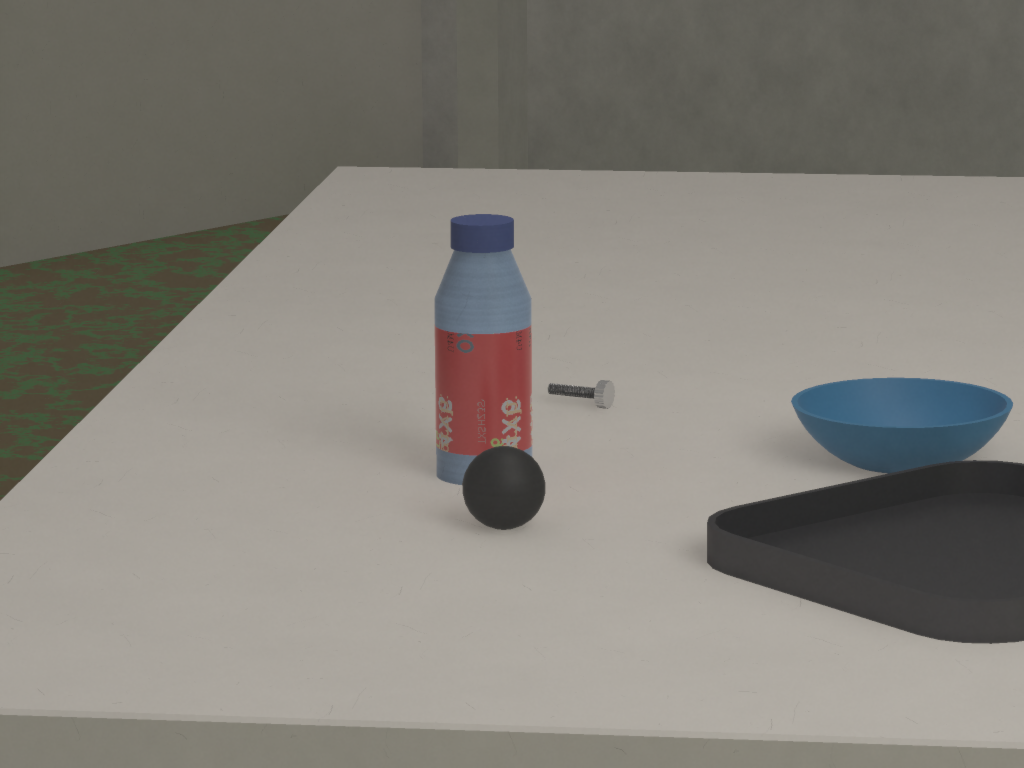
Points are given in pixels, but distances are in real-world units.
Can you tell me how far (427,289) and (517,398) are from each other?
1.522 ft

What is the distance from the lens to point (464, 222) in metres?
1.950

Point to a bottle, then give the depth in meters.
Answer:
(481,347), 1.946 meters

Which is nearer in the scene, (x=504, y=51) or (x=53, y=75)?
(x=504, y=51)

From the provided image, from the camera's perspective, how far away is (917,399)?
6.695 feet

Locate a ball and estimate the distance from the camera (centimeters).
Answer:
[503, 487], 186.2 centimeters

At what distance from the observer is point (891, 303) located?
236.6 cm

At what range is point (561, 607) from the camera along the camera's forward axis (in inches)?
69.21

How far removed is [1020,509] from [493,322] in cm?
26.1

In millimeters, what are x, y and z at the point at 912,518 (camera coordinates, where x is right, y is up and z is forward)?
(182, -61, 1886)

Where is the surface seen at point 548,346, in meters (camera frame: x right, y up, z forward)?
(0.020, 0.020, 2.261)

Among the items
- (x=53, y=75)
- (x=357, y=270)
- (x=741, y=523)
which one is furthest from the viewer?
(x=53, y=75)

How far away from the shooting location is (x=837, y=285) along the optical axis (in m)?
2.417

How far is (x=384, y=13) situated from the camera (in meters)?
6.110

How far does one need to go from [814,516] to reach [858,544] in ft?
0.134

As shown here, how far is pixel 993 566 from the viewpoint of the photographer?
1.805m

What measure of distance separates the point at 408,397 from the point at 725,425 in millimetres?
174

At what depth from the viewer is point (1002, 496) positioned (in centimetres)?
192.3
